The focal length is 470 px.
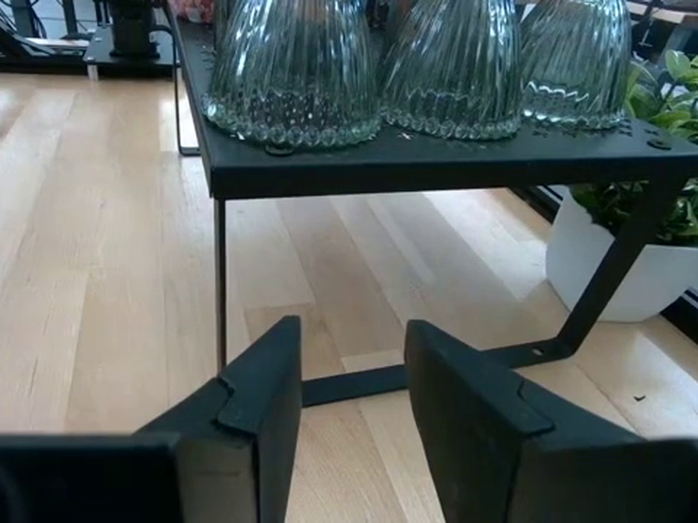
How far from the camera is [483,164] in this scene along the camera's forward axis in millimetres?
176

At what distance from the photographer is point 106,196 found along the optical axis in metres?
0.369

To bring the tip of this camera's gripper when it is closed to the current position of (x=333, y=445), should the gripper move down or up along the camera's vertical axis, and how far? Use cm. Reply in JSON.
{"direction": "down", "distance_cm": 6.8}

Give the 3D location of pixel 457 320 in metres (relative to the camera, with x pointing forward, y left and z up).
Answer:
(0.310, -0.069, -0.038)

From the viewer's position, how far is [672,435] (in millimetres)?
259

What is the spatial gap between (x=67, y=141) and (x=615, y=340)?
491mm

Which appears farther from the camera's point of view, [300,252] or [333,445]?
[300,252]

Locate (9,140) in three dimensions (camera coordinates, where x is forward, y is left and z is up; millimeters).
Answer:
(423, 322, 115)

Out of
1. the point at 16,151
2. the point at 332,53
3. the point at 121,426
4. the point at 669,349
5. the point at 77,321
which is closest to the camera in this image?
the point at 332,53

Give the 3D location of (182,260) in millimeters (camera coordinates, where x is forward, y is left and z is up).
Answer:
(318, 115, 0)

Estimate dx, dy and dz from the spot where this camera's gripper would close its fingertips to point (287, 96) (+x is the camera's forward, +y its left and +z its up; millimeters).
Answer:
(45, 23, 73)

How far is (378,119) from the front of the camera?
7.08 inches

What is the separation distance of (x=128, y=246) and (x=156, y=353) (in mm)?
106

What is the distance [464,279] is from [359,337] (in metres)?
0.105

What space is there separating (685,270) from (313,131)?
0.254m

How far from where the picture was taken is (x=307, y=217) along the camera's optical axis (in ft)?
1.265

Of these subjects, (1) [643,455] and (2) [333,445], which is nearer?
(1) [643,455]

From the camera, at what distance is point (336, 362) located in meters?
0.265

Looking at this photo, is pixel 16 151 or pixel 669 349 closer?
pixel 669 349

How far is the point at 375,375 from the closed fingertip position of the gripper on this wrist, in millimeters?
156

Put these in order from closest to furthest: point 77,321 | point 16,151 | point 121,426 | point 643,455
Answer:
point 643,455 < point 121,426 < point 77,321 < point 16,151

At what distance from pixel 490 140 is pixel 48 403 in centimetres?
23.2

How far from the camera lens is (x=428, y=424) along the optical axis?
9.3 cm

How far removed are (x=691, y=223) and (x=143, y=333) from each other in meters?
0.310

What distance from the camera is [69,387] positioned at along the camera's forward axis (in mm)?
223

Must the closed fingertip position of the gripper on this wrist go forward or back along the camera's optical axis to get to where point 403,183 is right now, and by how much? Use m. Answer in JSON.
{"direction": "forward", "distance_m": 0.058}

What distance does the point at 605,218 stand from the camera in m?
0.288
